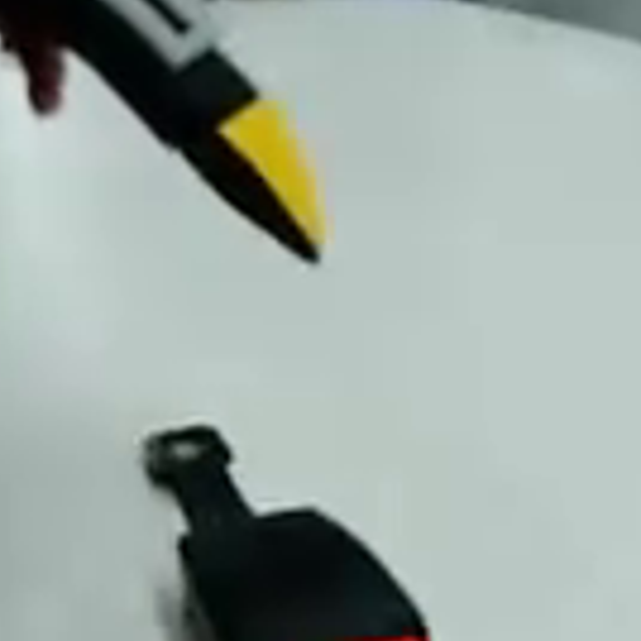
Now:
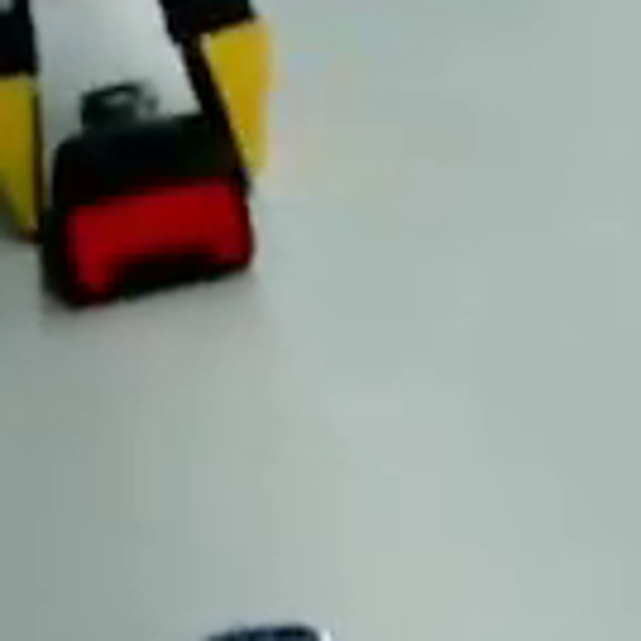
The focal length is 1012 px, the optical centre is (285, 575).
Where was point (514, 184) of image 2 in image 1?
[574, 538]
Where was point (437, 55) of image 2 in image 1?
[450, 363]
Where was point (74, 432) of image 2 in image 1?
out of view
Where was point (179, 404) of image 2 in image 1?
out of view
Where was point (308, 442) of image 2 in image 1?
out of view
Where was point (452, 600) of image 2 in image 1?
out of view
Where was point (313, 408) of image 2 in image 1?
out of view
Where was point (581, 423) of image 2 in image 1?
out of view
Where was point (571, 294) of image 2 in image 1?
out of view
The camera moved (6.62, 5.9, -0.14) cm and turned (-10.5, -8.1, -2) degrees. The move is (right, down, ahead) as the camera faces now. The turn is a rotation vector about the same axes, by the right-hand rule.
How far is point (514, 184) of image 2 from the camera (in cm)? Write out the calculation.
Match in image 1: (574, 538)
Lens distortion: too large to triangulate
Depth by eye: about 29.6 cm
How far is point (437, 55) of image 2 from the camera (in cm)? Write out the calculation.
Match in image 1: (450, 363)
Lens distortion: too large to triangulate
Depth by eye: about 38.0 cm
